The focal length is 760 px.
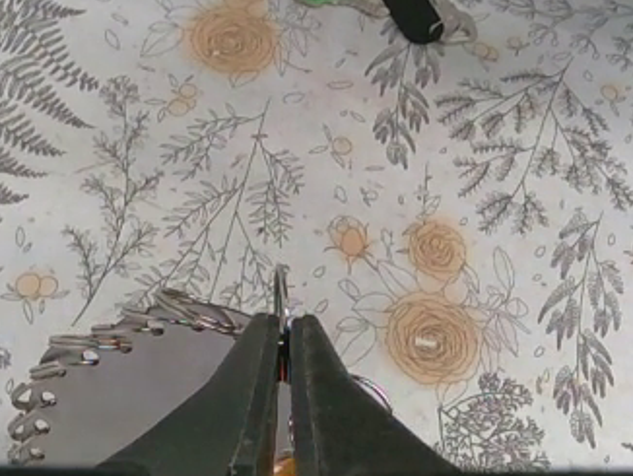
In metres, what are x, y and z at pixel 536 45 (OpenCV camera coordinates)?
(0.115, -0.100, 0.394)

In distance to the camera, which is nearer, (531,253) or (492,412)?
(492,412)

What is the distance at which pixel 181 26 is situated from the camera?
1.193ft

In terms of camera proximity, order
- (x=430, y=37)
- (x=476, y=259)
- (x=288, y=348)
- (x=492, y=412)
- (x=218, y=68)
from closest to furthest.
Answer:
(x=288, y=348) → (x=492, y=412) → (x=476, y=259) → (x=218, y=68) → (x=430, y=37)

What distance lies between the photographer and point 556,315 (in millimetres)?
326

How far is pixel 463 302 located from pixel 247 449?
0.249m

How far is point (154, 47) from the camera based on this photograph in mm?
356

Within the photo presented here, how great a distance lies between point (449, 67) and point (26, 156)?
206mm

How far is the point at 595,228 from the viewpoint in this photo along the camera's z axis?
13.75 inches

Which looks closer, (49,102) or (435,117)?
(49,102)

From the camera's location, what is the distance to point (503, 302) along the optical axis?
32.5cm

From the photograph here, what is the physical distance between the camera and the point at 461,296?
32.3cm

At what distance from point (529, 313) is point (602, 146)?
0.103 meters

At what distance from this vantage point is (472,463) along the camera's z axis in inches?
11.49

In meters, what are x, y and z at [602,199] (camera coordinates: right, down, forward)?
(0.134, -0.018, 0.357)

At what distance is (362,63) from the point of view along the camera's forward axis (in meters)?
0.371

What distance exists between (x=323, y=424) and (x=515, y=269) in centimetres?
25.8

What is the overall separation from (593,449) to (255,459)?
0.257 metres

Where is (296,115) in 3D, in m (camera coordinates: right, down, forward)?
(-0.010, -0.057, 0.351)

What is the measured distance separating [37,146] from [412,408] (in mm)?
192

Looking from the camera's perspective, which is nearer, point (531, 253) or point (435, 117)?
point (531, 253)

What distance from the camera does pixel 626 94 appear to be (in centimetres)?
38.9

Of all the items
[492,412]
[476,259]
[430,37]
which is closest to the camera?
[492,412]
